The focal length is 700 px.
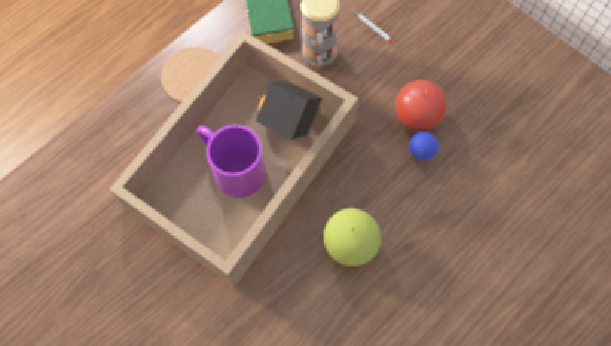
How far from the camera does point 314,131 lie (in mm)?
1029

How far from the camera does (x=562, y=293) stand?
945 millimetres

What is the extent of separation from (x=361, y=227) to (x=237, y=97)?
0.29m

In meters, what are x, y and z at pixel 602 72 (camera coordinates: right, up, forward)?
(0.438, 0.151, 1.062)

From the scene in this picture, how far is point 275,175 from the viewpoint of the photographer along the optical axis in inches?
39.55

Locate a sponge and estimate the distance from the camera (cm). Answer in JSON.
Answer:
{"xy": [268, 9], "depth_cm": 107.3}

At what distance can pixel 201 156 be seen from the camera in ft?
3.33

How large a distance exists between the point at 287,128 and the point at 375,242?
0.609 feet

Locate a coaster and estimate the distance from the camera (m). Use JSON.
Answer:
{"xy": [186, 70], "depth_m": 1.068}

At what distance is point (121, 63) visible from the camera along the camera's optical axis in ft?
5.96

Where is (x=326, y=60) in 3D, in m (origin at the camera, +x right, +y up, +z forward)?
(0.031, 0.171, 1.051)

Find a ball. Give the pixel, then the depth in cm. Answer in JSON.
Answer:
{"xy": [424, 146], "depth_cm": 98.1}

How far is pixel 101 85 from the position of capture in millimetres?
1792

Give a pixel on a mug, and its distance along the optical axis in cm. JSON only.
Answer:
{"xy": [235, 158], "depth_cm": 101.1}

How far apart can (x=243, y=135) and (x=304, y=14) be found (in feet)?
0.62

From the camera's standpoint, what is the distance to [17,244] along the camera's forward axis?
38.36 inches

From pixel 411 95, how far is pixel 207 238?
1.136 ft

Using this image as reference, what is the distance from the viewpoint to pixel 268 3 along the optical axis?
1.08 meters
